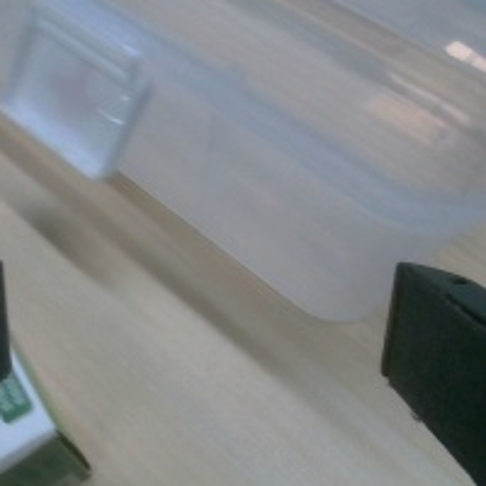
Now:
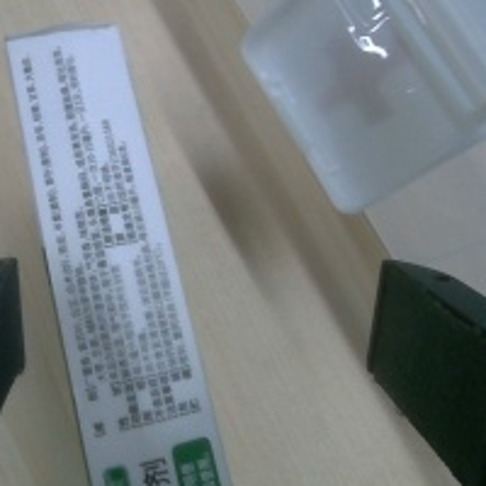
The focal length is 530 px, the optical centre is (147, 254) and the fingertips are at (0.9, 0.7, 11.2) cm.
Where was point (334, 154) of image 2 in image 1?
[80, 146]
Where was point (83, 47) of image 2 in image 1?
out of view
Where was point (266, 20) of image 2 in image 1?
[8, 79]
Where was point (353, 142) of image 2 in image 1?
[86, 131]
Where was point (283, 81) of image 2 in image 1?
[30, 112]
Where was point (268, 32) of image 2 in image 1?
[16, 84]
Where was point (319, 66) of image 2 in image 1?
[49, 95]
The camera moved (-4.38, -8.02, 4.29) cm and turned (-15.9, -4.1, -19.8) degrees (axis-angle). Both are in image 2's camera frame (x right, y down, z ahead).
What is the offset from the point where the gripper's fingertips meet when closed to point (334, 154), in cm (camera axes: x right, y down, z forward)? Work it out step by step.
Match in image 1: (80, 146)
Lens distortion: small
Corrected for the turn = (80, 146) rotated by (15.9, 4.1, 19.8) degrees = (184, -29)
Parallax in y = -29 − 154 = -183 px
Pixels from centre = -29 − 254 = -283 px
Depth = (focal length × move down − pixels from centre × move ahead) ÷ parallax = (530 × (-8.02) − (-283) × 4.29) ÷ (-183) = (-4250.6 − (-1214.07)) ÷ (-183) = -3036.53 ÷ (-183) = 16.6 cm
Right of the camera = (x − centre x) × depth ÷ focal length = (334 − 147) × 16.6 ÷ 530 = 5.9 cm
Down from the camera = (y − centre y) × depth ÷ focal length = (154 − 254) × 16.6 ÷ 530 = -3.1 cm
From the fingertips = (right, down, depth) − fingertips = (5.9, -3.1, 16.6) − (0.9, 0.7, 11.2) = (5.0, -3.8, 5.4) cm
Between the fingers? no
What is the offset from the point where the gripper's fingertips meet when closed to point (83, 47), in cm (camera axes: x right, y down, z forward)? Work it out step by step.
Match in image 1: out of view, so can't triangulate
Depth ≈ 12.3 cm
Right of the camera = (x − centre x) × depth ÷ focal length = (83 − 147) × 12.3 ÷ 530 = -1.5 cm
Down from the camera = (y − centre y) × depth ÷ focal length = (47 − 254) × 12.3 ÷ 530 = -4.8 cm
From the fingertips = (right, down, depth) − fingertips = (-1.5, -4.8, 12.3) − (0.9, 0.7, 11.2) = (-2.4, -5.5, 1.1) cm
Between the fingers? no
